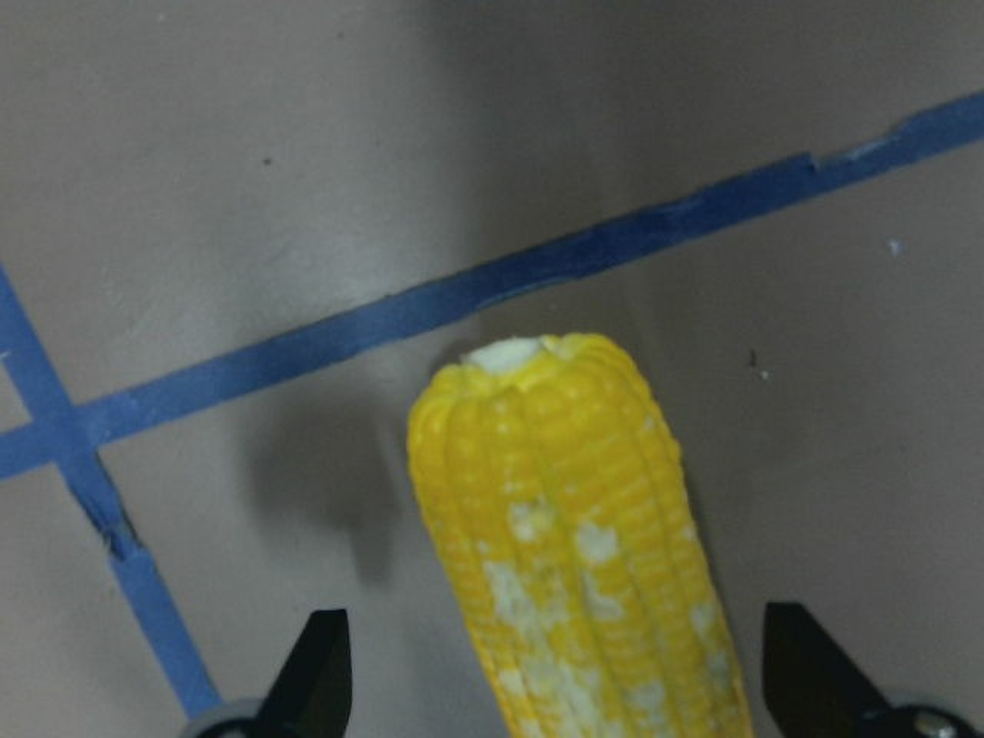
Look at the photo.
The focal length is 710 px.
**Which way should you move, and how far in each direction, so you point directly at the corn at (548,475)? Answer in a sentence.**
In the plane at right angles to the fingers, the tool must move to align with the corn by 0.1 inches to the left and 1.8 inches up.

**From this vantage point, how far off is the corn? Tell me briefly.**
Measured from the camera, the corn is 4.6 inches away.

